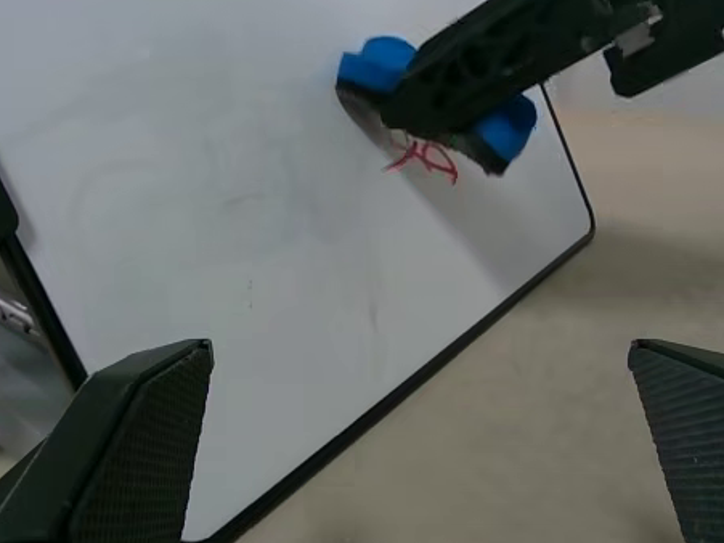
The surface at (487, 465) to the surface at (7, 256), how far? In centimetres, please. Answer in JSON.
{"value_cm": 13.7}
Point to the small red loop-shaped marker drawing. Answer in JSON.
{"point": [426, 158]}
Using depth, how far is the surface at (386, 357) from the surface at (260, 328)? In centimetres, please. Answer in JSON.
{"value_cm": 5.1}
